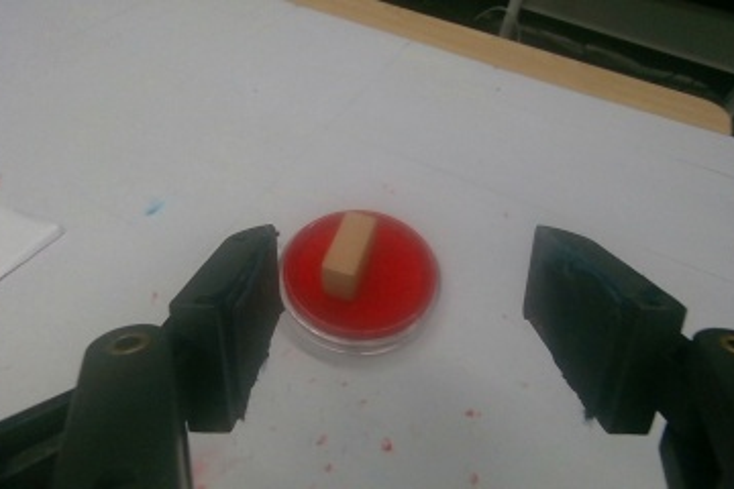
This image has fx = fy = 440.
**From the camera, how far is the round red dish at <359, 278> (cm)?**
Approx. 19.7 cm.

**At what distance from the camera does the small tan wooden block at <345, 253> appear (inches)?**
Approx. 7.6 in.

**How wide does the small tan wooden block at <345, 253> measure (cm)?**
Approx. 1.7 cm.

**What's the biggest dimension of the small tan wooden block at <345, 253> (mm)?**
Approx. 41 mm.

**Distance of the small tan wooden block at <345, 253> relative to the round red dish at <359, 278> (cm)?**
Approx. 1.3 cm.

